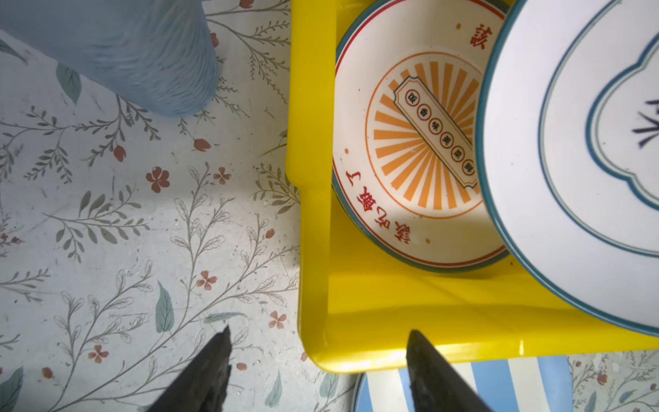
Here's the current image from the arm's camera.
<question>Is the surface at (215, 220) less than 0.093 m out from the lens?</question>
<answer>No</answer>
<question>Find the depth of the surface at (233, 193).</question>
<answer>19.6 cm</answer>
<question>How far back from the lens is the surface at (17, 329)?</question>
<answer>16.7 cm</answer>
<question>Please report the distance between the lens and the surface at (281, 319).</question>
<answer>20.6 cm</answer>
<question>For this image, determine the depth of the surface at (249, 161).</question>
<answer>19.8 cm</answer>
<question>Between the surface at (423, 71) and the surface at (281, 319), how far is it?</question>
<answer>21.3 cm</answer>
